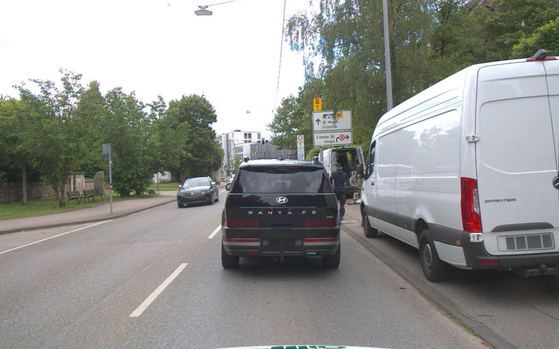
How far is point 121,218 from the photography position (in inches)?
774

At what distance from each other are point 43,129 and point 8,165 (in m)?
8.66

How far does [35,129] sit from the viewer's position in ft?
72.0

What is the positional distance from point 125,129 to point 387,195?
90.4 ft

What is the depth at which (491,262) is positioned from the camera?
5.00m

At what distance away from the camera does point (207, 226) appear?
13524mm

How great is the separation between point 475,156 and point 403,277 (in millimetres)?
2494

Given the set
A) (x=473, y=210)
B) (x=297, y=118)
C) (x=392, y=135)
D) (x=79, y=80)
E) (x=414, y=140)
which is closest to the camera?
(x=473, y=210)

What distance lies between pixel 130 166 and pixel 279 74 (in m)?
15.1

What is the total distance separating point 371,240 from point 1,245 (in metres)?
9.56

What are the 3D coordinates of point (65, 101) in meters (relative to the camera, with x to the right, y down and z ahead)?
(-10.46, -3.19, 22.52)

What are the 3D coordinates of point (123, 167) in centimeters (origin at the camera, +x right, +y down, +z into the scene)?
(-1138, -25, 3337)

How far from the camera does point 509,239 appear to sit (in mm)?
5023

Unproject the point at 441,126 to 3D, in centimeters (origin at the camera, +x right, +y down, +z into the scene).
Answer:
(202, -55, 603)

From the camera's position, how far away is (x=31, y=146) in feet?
72.9

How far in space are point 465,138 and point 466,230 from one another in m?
0.98

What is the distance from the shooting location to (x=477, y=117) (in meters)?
5.11

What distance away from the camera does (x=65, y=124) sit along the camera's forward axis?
22.4 m

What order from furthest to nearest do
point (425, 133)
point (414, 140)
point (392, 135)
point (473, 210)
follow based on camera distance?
point (392, 135)
point (414, 140)
point (425, 133)
point (473, 210)

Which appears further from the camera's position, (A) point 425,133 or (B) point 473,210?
(A) point 425,133

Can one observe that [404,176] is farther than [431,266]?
Yes

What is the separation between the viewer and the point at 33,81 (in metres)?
21.7

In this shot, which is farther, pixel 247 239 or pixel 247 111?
pixel 247 111
